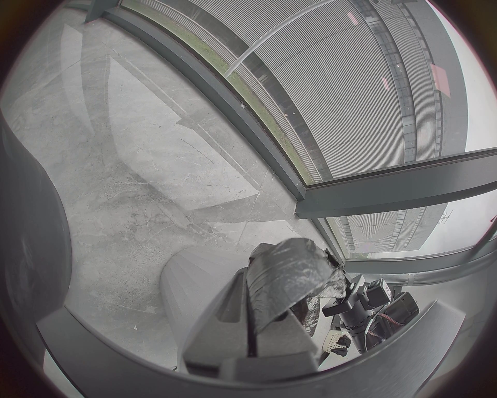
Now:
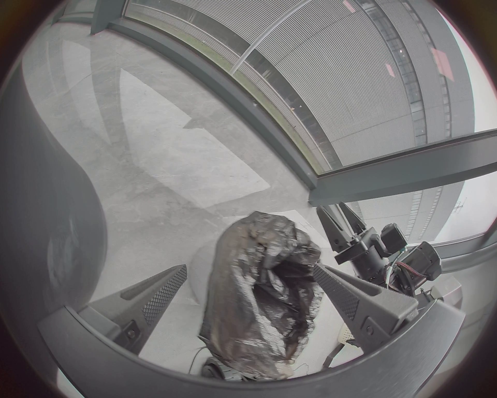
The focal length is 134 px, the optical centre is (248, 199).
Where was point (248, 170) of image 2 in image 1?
[229, 179]
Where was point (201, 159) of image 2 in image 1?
[174, 164]
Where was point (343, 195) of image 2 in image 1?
[333, 209]
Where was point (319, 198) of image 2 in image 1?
[307, 210]
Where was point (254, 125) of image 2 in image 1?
[240, 129]
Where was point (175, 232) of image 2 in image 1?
[141, 248]
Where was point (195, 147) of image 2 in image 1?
[169, 150]
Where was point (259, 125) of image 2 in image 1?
[246, 129]
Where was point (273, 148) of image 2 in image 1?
[260, 155]
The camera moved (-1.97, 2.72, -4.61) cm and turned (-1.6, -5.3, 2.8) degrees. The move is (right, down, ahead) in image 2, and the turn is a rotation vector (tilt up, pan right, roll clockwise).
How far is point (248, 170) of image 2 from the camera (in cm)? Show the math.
In image 1: (229, 179)
Lens distortion: small
Corrected for the turn = (229, 179) rotated by (1.6, 5.3, -2.8) degrees = (240, 176)
Parallax in x = 240 - 248 = -8 px, too small to triangulate
Depth ≈ 41.6 cm
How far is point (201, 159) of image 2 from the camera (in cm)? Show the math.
In image 1: (174, 164)
Lens distortion: too large to triangulate
Depth ≈ 32.6 cm
